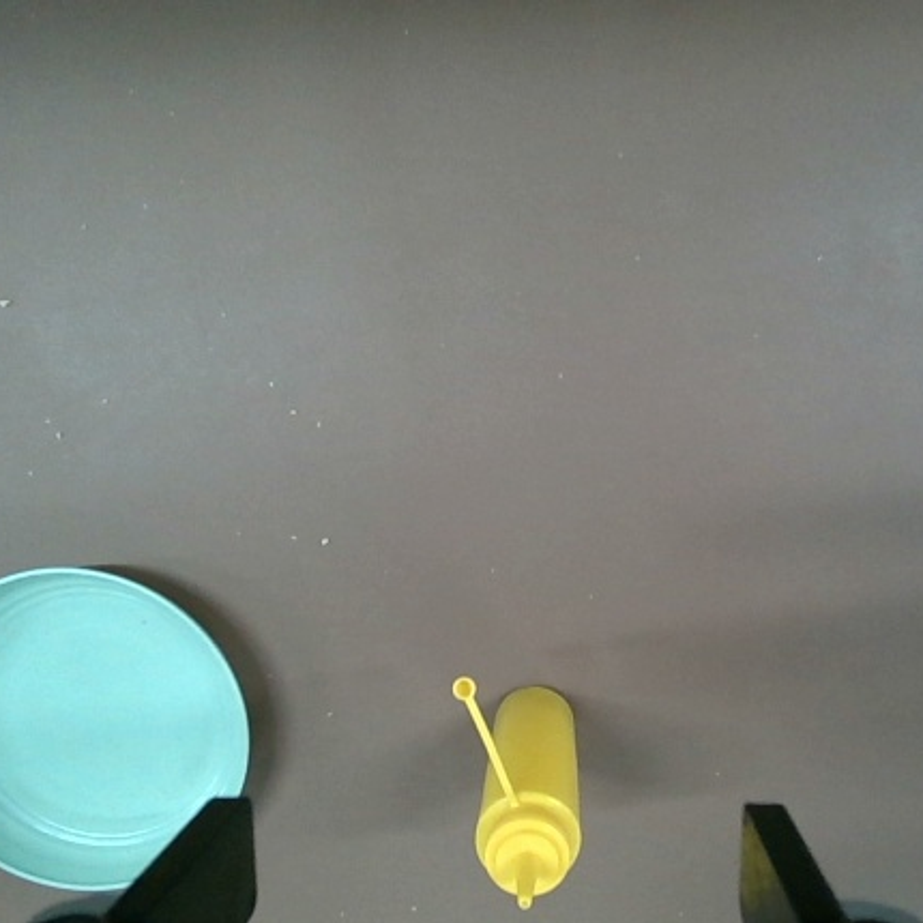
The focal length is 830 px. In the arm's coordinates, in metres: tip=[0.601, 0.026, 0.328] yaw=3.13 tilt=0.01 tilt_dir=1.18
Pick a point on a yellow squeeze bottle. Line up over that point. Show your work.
Yellow squeeze bottle: at (524, 790)
Going straight down, the gripper lands at: (538, 552)
Gap right in the picture ≈ -0.005 m
Gap up in the picture ≈ -0.088 m
Picture right, in the arm's axes = (cos(yaw), sin(yaw)) = (cos(3.13), sin(3.13)) = (-1.000, 0.012)
Picture up, in the arm's axes = (-sin(yaw), cos(yaw)) = (-0.012, -1.000)
Move = gap right × picture right + gap up × picture up = -0.005 × (-1.000, 0.012) + (-0.088) × (-0.012, -1.000) = (0.006, 0.088) m
Target = tip + move = (0.601, 0.026) + (0.006, 0.088) = (0.607, 0.114) m
Length of the move = √(0.006² + 0.088²) = 0.088 m
Lined up already (within 0.02 m)? 0.088 ≥ 0.02, so no
